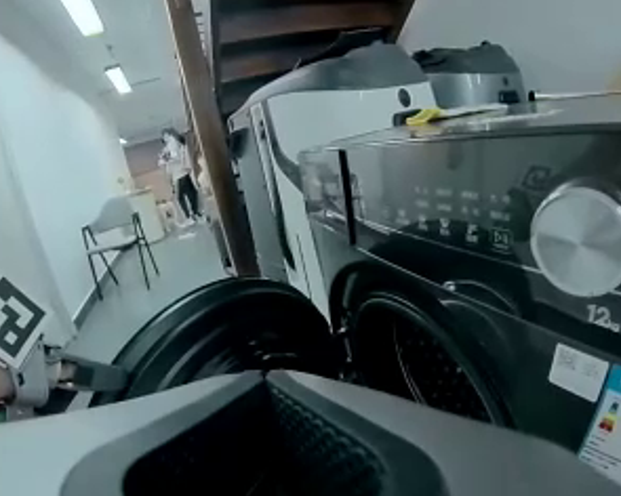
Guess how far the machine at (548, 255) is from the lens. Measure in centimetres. 17
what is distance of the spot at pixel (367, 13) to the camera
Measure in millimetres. 1557
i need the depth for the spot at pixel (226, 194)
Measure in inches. 69
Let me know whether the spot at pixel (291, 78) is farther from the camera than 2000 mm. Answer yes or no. no
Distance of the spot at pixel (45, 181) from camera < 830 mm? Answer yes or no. no
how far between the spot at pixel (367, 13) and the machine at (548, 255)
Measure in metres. 1.94
